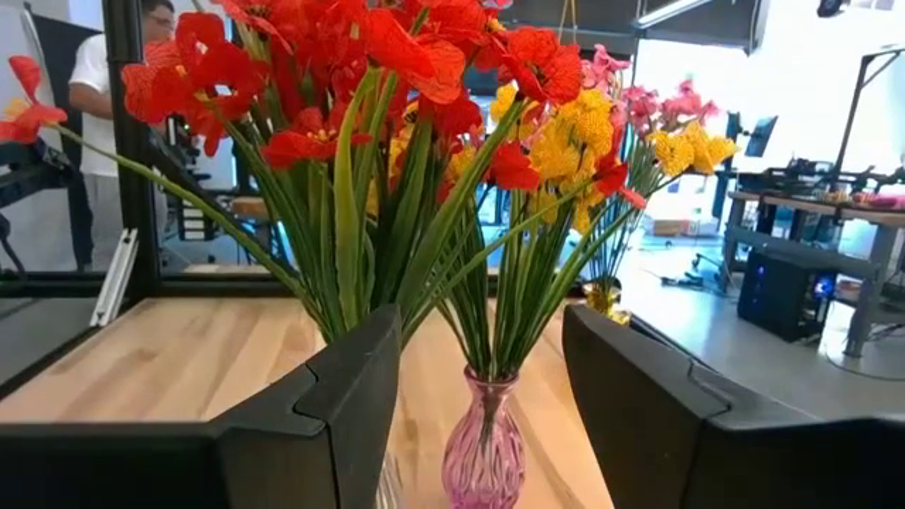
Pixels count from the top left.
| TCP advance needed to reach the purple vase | 13.6 centimeters |
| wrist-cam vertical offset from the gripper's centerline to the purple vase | down: 17.3 centimeters |
